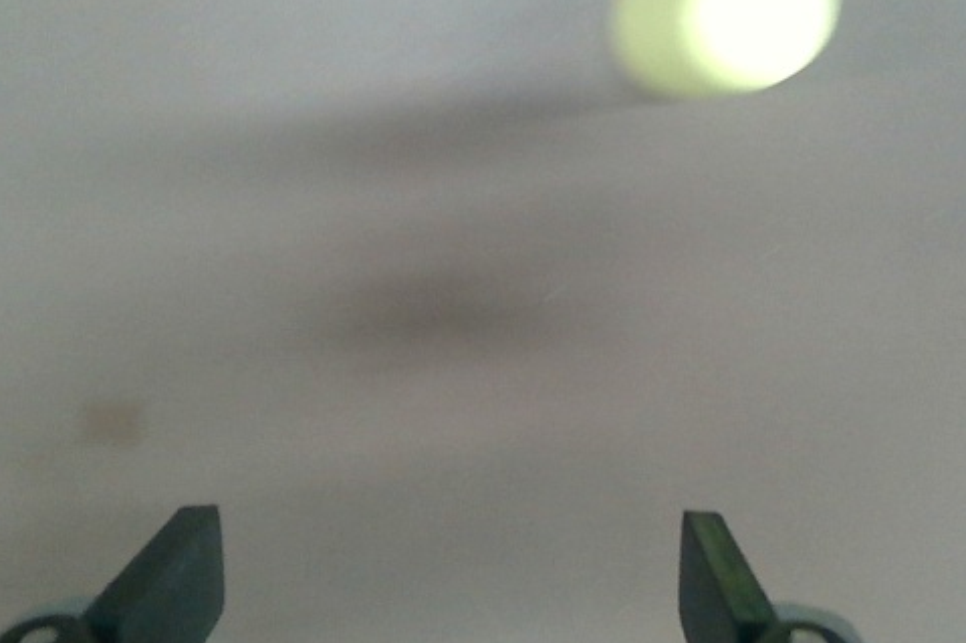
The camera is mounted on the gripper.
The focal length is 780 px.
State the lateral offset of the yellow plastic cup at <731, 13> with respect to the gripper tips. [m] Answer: right: 0.094
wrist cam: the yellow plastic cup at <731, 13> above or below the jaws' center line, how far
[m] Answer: up: 0.131
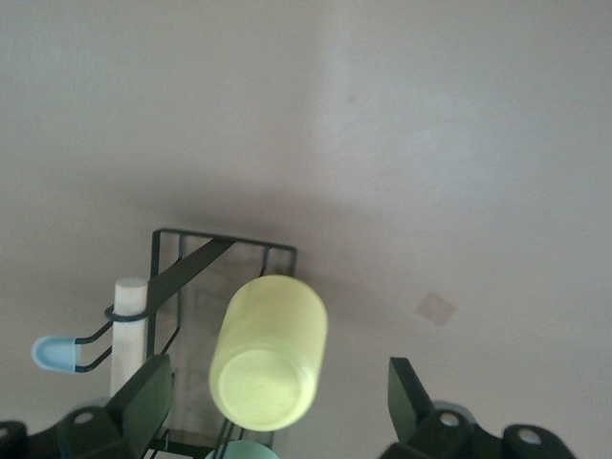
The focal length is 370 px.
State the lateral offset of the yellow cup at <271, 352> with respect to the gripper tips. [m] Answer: left: 0.008
